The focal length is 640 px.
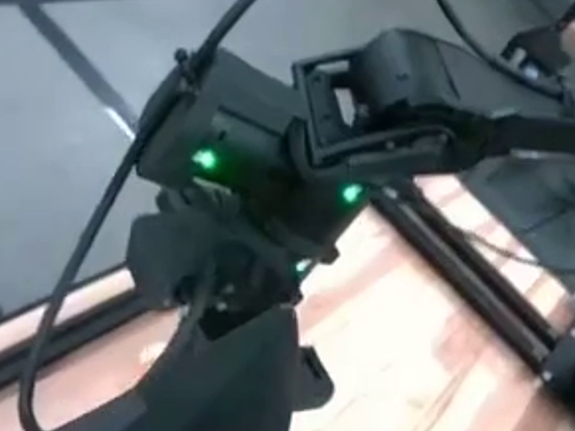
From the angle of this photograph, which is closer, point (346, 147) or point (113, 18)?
point (346, 147)

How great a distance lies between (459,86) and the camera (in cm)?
32.3

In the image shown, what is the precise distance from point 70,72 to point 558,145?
185.6 centimetres

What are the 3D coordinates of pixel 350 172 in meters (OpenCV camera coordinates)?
(0.033, -0.022, 0.329)

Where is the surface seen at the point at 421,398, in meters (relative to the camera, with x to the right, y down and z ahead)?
(0.137, 0.187, 0.638)

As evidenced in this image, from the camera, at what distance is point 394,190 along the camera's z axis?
81.8 cm

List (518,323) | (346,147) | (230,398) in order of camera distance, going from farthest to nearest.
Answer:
(518,323), (346,147), (230,398)

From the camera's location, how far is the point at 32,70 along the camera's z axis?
1939mm

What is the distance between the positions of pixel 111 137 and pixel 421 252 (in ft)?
4.29

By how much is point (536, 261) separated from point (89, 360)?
0.62 metres

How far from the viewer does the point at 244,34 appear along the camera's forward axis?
2542 millimetres

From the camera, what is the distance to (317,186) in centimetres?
34.8

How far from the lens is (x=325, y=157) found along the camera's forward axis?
32.4cm

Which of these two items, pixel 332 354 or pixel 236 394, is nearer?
pixel 236 394

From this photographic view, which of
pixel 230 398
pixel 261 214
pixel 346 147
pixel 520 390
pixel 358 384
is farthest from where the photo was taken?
pixel 520 390

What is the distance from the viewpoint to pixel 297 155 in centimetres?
33.0

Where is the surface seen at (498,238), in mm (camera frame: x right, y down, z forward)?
(302, 33, 880)

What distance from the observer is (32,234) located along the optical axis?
159.0cm

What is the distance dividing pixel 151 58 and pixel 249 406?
7.316 ft

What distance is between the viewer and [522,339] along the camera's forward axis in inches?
29.28

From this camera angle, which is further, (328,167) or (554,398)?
(554,398)

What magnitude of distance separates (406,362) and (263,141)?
15.97 inches

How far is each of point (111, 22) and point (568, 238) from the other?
1869 millimetres
